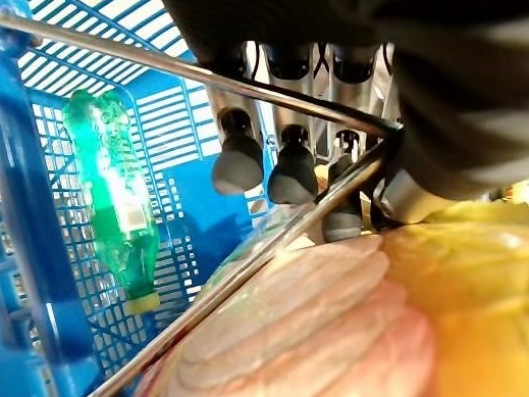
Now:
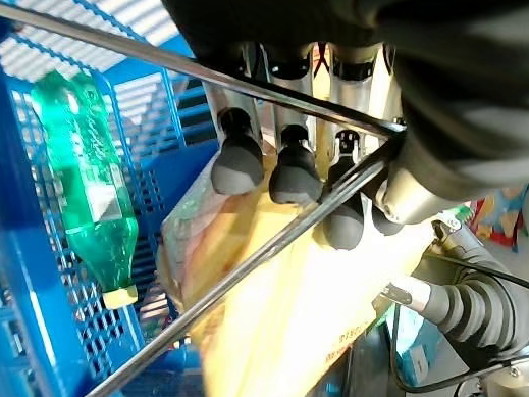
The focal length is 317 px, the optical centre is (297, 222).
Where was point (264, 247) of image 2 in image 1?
moved
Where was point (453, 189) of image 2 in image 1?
on the gripper
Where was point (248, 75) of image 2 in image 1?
on the gripper
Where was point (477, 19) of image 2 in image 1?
on the gripper
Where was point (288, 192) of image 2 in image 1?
moved
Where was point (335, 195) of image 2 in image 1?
moved
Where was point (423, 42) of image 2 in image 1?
on the gripper
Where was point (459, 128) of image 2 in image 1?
on the gripper
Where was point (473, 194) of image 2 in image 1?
on the gripper
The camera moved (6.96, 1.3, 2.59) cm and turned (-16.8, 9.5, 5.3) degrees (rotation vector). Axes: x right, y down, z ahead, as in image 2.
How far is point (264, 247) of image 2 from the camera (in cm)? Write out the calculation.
Same point in image 1: it moved, so can't triangulate
Depth: about 10.4 cm
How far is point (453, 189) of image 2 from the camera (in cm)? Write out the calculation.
Same point in image 1: it moves with the camera, so can't triangulate
Depth: about 7.5 cm
